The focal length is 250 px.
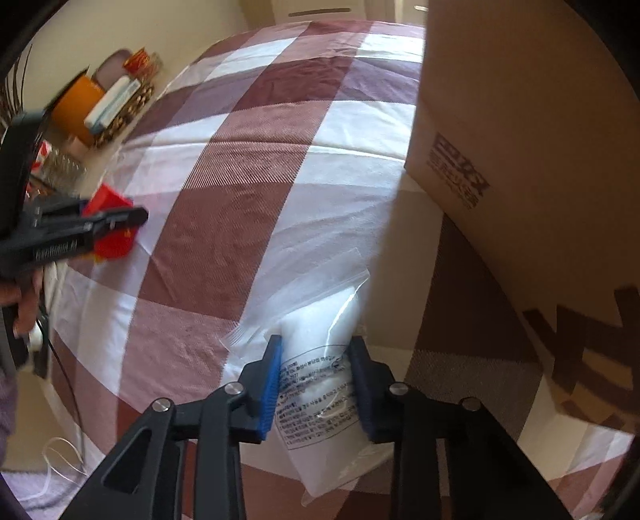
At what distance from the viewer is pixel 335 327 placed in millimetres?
113

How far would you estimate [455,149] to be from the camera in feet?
0.306

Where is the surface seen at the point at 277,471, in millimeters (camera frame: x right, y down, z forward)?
(-25, 127, 122)

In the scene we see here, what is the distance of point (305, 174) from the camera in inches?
6.50

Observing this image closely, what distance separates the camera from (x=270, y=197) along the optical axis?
0.544ft

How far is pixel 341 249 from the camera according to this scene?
148 millimetres

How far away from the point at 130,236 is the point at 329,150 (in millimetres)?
187

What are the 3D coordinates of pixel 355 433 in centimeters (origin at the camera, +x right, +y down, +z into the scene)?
(1.7, 6.7, 8.9)

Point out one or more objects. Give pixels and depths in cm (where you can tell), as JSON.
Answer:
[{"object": "cardboard box", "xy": [520, 160]}, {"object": "plastic bag", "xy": [320, 360], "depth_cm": 10.4}]

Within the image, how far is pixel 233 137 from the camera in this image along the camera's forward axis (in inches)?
7.47

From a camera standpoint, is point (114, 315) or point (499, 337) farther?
point (114, 315)

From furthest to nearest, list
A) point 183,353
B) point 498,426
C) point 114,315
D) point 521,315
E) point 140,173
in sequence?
point 140,173
point 114,315
point 183,353
point 521,315
point 498,426

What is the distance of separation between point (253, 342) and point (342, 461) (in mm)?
87

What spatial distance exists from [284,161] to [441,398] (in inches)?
7.61

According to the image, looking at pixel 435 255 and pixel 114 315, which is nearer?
pixel 435 255

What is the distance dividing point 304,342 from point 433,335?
0.074 m

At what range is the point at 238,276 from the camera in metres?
0.156

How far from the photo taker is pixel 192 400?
0.142m
